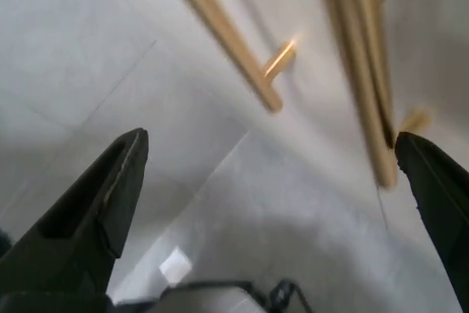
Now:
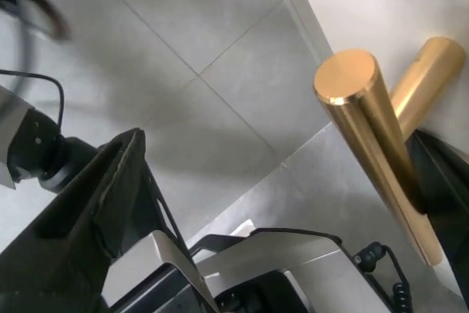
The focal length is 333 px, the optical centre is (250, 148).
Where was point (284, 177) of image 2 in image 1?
[199, 210]
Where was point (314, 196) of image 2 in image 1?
[231, 223]
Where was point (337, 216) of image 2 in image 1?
[256, 239]
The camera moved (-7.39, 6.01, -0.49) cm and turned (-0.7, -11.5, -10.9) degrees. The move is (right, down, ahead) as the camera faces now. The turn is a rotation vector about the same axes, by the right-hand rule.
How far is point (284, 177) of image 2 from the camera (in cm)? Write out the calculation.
Match in image 1: (199, 210)
Lens distortion: small
Without the rotation = (199, 210) rotated by (0.7, 11.5, 10.9) degrees = (256, 201)
Parallax in x = 256 − 284 = -28 px
Pixels from centre = 256 − 250 = 6 px
Depth = (focal length × move right − pixels from centre × move ahead) ÷ parallax = (333 × (-7.39) − 6 × (-0.49)) ÷ (-28) = (-2460.87 − (-2.94)) ÷ (-28) = -2457.93 ÷ (-28) = 87.8 cm
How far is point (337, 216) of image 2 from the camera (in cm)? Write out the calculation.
Match in image 1: (256, 239)
Lens distortion: small
Without the rotation = (256, 239) rotated by (0.7, 11.5, 10.9) degrees = (306, 242)
Parallax in x = 306 − 337 = -31 px
Pixels from centre = 306 − 250 = 56 px
Depth = (focal length × move right − pixels from centre × move ahead) ÷ parallax = (333 × (-7.39) − 56 × (-0.49)) ÷ (-31) = (-2460.87 − (-27.44)) ÷ (-31) = -2433.43 ÷ (-31) = 78.5 cm
